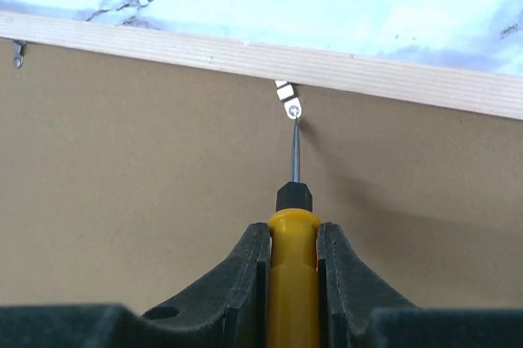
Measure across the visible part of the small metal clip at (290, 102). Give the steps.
Physical size ~ 1.9 cm
Edges: (281, 80), (296, 117)
Size in the image = sqrt((296 - 281)**2 + (117 - 80)**2) = 40 px
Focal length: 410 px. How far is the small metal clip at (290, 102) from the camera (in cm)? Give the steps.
Depth = focal length * physical size / size in the image = 410 * 1.9 / 40 = 19.5 cm
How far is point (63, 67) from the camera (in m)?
0.239
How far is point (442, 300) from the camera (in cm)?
17.8
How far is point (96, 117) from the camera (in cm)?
23.4
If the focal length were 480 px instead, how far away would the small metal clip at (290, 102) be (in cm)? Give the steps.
Depth = focal length * physical size / size in the image = 480 * 1.9 / 40 = 22.8 cm
